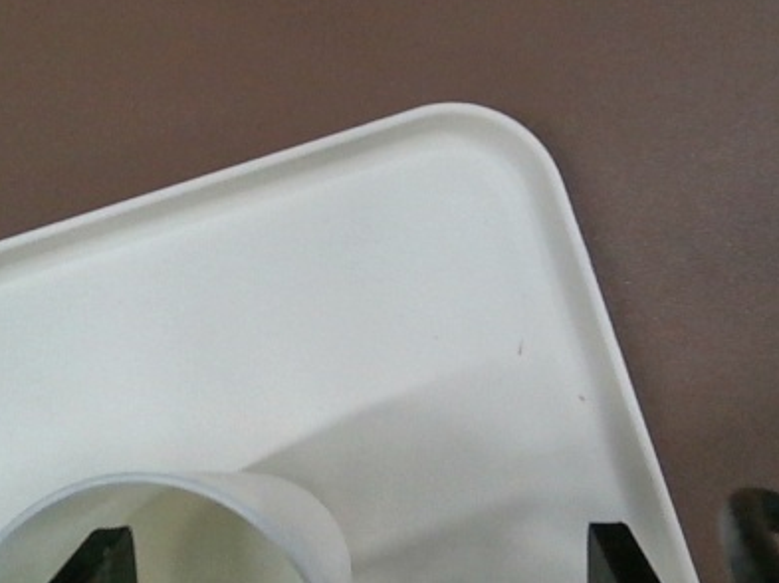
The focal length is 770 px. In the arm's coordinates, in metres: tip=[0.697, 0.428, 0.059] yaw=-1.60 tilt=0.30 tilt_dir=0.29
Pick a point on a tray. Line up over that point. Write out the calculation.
Tray: pixel (355, 314)
Spot straight below the gripper: (391, 497)
Error right in the picture ≈ -0.011 m
Error up in the picture ≈ 0.053 m
Picture right, in the arm's axes = (cos(yaw), sin(yaw)) = (cos(-1.60), sin(-1.60)) = (-0.029, -1.000)
Picture up, in the arm's axes = (-sin(yaw), cos(yaw)) = (1.000, -0.029)
Move = error right × picture right + error up × picture up = -0.011 × (-0.029, -1.000) + 0.053 × (1.000, -0.029) = (0.053, 0.009) m
Target = tip + move = (0.697, 0.428) + (0.053, 0.009) = (0.750, 0.437) m
Length of the move = √(0.053² + 0.009²) = 0.054 m
Lined up before moving (within 0.02 m)? 0.054 ≥ 0.02, so no
